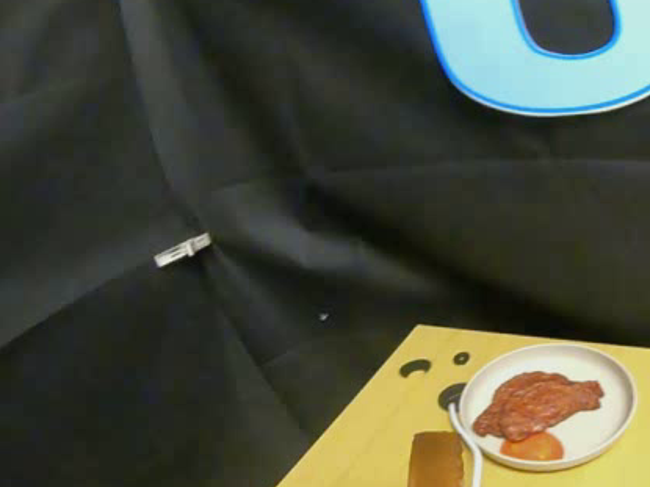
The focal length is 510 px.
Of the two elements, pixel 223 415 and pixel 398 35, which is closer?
pixel 398 35

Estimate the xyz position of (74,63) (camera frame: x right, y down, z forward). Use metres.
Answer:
(-0.422, -0.353, 0.723)

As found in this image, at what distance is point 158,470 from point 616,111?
87.3 centimetres

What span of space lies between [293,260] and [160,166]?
0.294 metres

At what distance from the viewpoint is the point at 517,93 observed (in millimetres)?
555

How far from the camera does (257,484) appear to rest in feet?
2.780

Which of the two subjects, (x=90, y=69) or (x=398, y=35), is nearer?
(x=398, y=35)

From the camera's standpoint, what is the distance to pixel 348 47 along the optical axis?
0.660 meters

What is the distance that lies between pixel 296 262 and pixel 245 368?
23.9 cm

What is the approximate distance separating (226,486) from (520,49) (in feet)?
2.923

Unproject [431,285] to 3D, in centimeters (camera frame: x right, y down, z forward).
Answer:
(16.2, 7.3, 77.0)

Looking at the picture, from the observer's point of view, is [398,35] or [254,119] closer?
[398,35]

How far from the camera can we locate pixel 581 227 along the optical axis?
578 mm

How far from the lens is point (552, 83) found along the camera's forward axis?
525 millimetres

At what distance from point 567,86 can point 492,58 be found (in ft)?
0.316

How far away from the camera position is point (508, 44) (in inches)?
21.03

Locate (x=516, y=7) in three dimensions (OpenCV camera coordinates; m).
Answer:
(0.194, -0.323, 0.506)

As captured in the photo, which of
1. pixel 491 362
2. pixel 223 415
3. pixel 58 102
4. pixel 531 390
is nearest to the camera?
pixel 531 390

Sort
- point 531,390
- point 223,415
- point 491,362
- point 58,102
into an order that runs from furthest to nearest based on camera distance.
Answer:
point 223,415 > point 58,102 > point 491,362 > point 531,390

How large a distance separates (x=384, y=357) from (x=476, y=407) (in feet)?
1.105

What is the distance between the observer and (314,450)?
0.583 meters

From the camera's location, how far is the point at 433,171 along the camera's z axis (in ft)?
2.208

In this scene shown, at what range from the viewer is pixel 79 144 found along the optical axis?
2.404ft
